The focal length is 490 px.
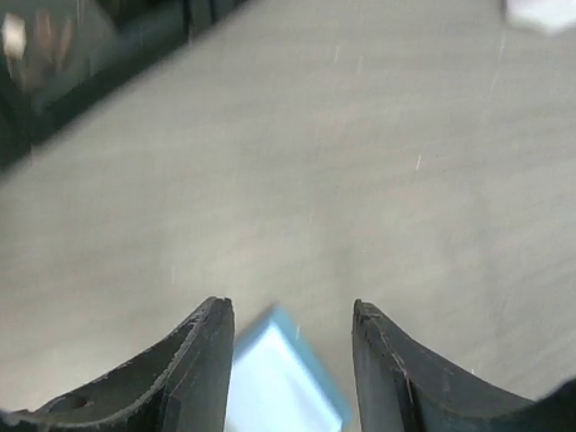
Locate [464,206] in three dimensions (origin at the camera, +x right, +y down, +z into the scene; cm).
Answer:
(15.5, -0.8, 42.8)

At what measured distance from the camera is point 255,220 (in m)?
0.33

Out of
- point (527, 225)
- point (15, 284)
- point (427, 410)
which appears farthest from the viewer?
point (527, 225)

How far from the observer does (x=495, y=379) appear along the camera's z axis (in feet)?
1.42

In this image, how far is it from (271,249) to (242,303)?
0.135 feet

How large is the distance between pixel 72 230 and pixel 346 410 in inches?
8.82

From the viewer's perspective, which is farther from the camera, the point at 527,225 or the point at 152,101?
the point at 527,225

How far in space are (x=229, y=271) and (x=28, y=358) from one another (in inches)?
4.80

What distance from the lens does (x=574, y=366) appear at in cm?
49.5

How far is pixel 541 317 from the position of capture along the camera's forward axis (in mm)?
473

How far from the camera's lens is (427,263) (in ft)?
1.32

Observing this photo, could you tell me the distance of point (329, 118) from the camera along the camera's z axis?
0.36 m

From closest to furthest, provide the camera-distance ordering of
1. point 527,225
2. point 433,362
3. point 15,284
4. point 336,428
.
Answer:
point 433,362 < point 15,284 < point 336,428 < point 527,225

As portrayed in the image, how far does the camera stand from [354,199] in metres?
0.37

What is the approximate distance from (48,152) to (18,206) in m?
0.03

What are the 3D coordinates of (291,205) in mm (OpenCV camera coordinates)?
(3, -7, 343)

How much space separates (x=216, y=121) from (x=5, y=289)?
15.5 cm

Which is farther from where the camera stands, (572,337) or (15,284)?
(572,337)

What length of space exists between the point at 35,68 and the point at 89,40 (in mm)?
35

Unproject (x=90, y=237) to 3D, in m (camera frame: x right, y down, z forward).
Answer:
(-0.110, 0.013, 0.278)

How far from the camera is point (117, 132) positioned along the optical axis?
0.953ft

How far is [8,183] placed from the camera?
26.1cm

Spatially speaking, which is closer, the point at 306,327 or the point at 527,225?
the point at 306,327
